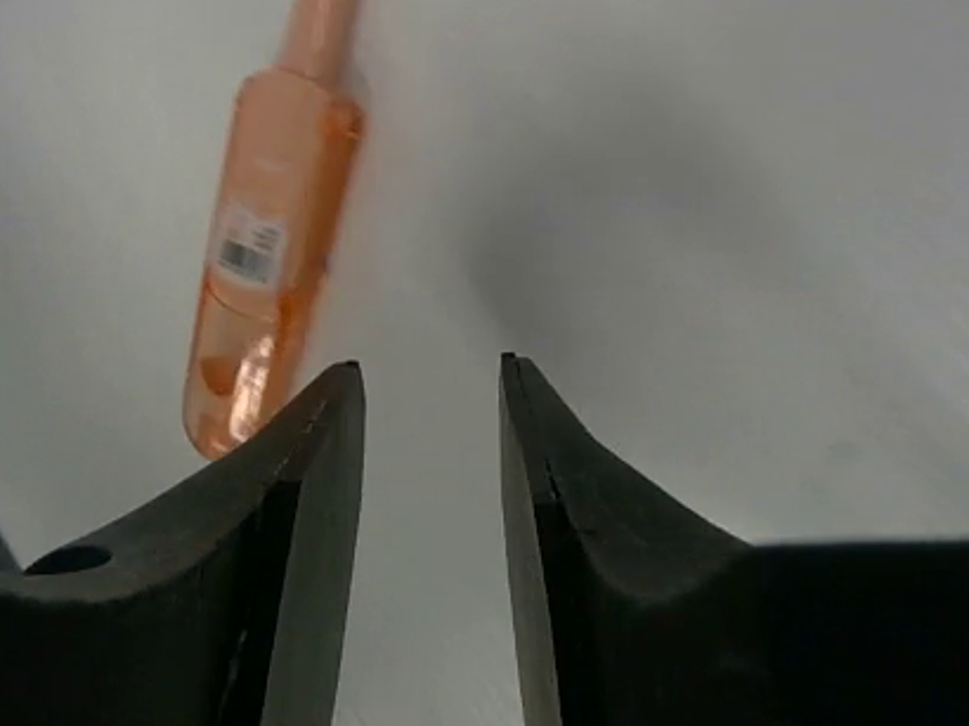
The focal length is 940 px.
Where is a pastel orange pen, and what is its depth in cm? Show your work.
Location: (298, 128)
Edges: (223, 178), (341, 203)
Size in the image = √((341 − 223)² + (203 − 178)²) = 121 px
True size ≈ 2.6 cm
Depth = focal length × true size / size in the image = 940 × 2.6 / 121 = 20.2 cm
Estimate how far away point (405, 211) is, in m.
0.19
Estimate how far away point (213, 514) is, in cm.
8.5
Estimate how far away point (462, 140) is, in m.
0.18
